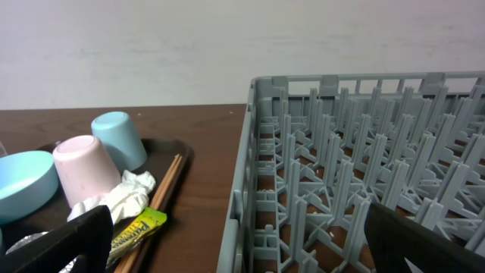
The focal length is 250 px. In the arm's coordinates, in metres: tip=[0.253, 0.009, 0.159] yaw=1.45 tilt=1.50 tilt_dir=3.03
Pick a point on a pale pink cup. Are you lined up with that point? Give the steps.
Pale pink cup: pixel (89, 177)
Where the gripper would land, going straight down: below the image
Offset right in the image ≈ -0.205 m
Offset up in the image ≈ 0.183 m
Image right, in the arm's axes = (cos(yaw), sin(yaw)) = (cos(1.45), sin(1.45)) = (0.121, 0.993)
Image up, in the arm's axes = (-sin(yaw), cos(yaw)) = (-0.993, 0.121)
Move = offset right × image right + offset up × image up = -0.205 × (0.121, 0.993) + 0.183 × (-0.993, 0.121) = (-0.207, -0.181) m
Target = tip + move = (0.253, 0.009) + (-0.207, -0.181) = (0.046, -0.172) m
Distance to move = √((-0.207)² + (-0.181)²) = 0.275 m
Lined up (within 0.02 m)? 0.275 ≥ 0.02, so no
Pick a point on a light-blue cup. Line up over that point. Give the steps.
Light-blue cup: pixel (114, 128)
Where the gripper would land, going straight down: below the image
Offset right in the image ≈ -0.197 m
Offset up in the image ≈ 0.257 m
Image right, in the arm's axes = (cos(yaw), sin(yaw)) = (cos(1.45), sin(1.45)) = (0.121, 0.993)
Image up, in the arm's axes = (-sin(yaw), cos(yaw)) = (-0.993, 0.121)
Move = offset right × image right + offset up × image up = -0.197 × (0.121, 0.993) + 0.257 × (-0.993, 0.121) = (-0.279, -0.165) m
Target = tip + move = (0.253, 0.009) + (-0.279, -0.165) = (-0.026, -0.156) m
Distance to move = √((-0.279)² + (-0.165)²) = 0.324 m
Lined up before the move (within 0.02 m)? 0.324 ≥ 0.02, so no
